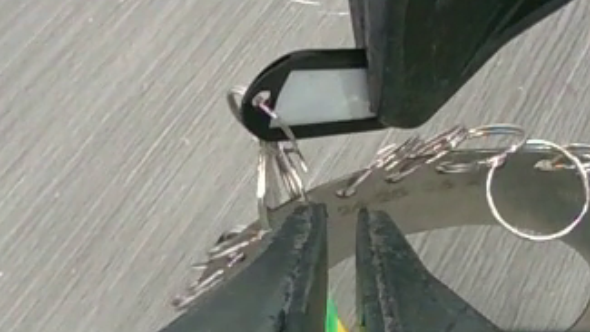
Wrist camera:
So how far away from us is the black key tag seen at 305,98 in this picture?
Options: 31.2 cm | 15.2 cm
15.2 cm
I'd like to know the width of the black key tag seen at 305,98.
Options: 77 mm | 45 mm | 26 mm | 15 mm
26 mm
